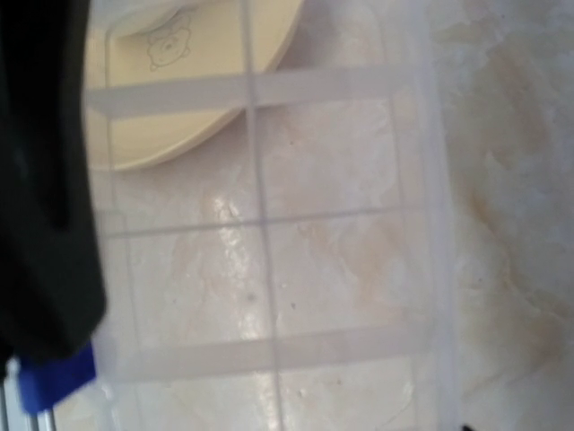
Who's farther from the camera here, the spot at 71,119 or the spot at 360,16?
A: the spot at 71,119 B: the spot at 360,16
B
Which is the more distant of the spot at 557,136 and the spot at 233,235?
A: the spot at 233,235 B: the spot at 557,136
A
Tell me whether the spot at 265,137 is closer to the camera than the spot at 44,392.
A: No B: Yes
A
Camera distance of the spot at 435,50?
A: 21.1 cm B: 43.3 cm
A
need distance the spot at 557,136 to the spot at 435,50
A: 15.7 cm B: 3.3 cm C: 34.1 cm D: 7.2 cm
D
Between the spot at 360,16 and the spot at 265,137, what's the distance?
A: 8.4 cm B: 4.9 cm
A
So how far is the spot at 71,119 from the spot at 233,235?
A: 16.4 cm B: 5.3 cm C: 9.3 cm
A
